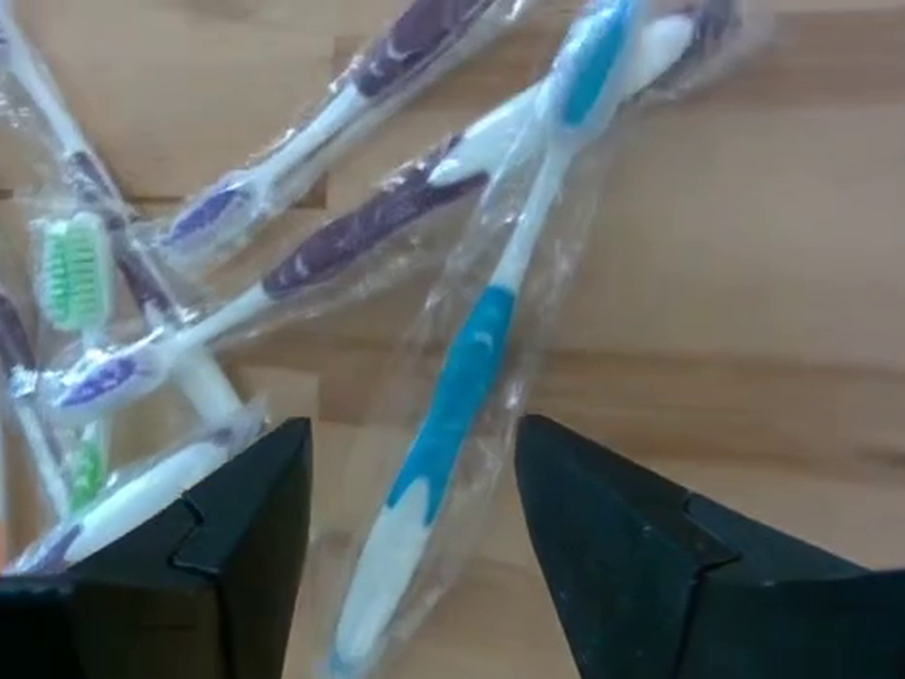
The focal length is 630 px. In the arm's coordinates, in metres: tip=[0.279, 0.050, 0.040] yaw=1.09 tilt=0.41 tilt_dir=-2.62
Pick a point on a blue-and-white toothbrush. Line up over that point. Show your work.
Blue-and-white toothbrush: at (473, 357)
Spot straight below the gripper: (474, 396)
Offset right in the picture ≈ -0.001 m
Offset up in the picture ≈ 0.008 m
Picture right, in the arm's axes = (cos(yaw), sin(yaw)) = (cos(1.09), sin(1.09)) = (0.462, 0.887)
Picture up, in the arm's axes = (-sin(yaw), cos(yaw)) = (-0.887, 0.462)
Move = offset right × picture right + offset up × picture up = -0.001 × (0.462, 0.887) + 0.008 × (-0.887, 0.462) = (-0.008, 0.003) m
New position = tip + move = (0.279, 0.050) + (-0.008, 0.003) = (0.271, 0.053) m
Length of the move = √((-0.008)² + 0.003²) = 0.009 m
Lined up already (within 0.02 m)? 0.009 < 0.02, so yes
